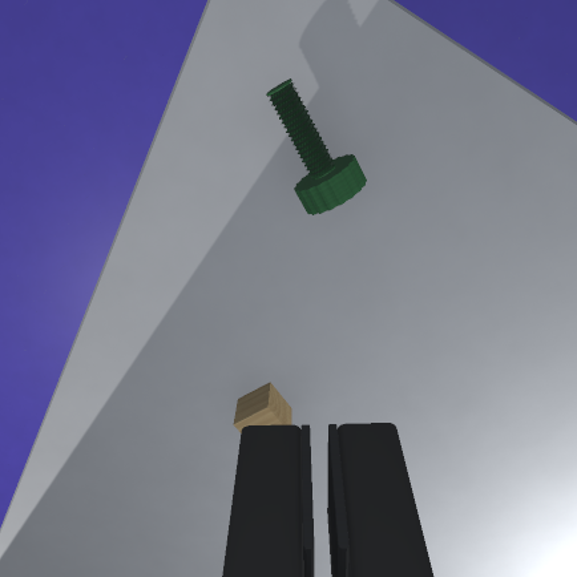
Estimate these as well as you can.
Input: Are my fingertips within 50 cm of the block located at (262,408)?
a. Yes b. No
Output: a.
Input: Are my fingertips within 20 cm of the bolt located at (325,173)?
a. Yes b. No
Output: b.
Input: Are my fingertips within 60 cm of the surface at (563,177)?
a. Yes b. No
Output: a.
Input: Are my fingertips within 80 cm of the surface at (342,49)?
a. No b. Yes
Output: b.
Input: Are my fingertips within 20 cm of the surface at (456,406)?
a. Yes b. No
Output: b.
